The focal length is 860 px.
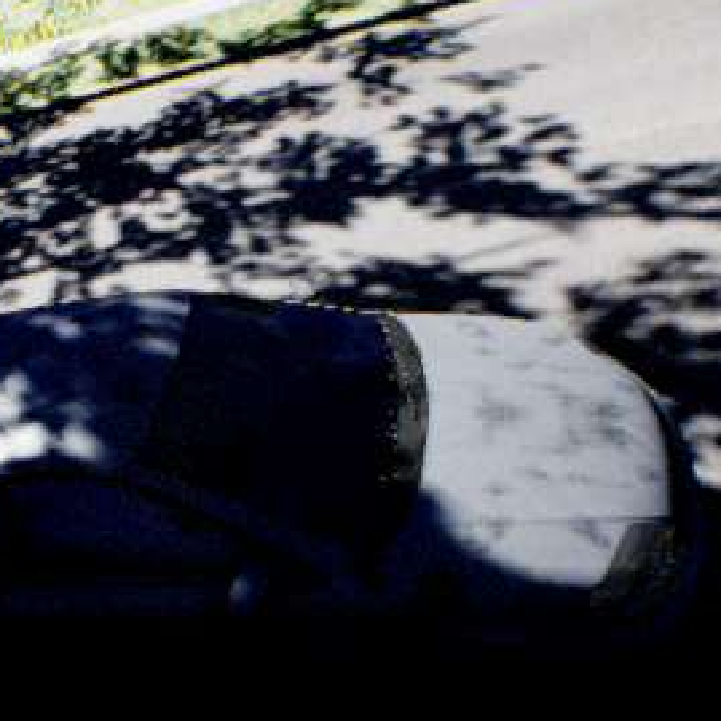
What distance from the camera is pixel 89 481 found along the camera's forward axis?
3.34m

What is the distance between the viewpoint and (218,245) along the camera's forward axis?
7.91 metres

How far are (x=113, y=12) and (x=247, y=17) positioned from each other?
4.26 meters

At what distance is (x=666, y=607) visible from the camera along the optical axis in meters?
3.47

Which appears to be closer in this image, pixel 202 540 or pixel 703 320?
pixel 202 540

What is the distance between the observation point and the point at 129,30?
46.1ft

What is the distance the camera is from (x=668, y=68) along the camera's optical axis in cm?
865

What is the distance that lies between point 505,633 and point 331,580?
673 mm

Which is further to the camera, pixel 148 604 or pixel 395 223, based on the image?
pixel 395 223

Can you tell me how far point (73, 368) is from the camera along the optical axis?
12.5 feet

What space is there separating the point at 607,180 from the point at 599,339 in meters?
1.97

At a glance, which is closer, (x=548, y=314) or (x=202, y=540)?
(x=202, y=540)

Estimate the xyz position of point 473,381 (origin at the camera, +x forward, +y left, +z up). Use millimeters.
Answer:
(4108, -472, -115)

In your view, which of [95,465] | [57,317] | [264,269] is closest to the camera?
[95,465]

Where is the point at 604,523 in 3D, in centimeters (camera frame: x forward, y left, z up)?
(350, -89, -64)

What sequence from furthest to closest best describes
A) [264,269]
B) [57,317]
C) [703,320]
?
[264,269]
[703,320]
[57,317]

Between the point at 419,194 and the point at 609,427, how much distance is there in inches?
170

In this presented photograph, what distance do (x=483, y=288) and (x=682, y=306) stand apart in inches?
50.0

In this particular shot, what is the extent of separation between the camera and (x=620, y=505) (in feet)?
11.7

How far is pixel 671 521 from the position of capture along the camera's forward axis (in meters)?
3.63

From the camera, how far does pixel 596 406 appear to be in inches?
158

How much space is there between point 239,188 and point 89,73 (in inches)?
220

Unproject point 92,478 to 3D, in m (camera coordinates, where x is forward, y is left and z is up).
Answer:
(3.33, 1.10, -0.48)
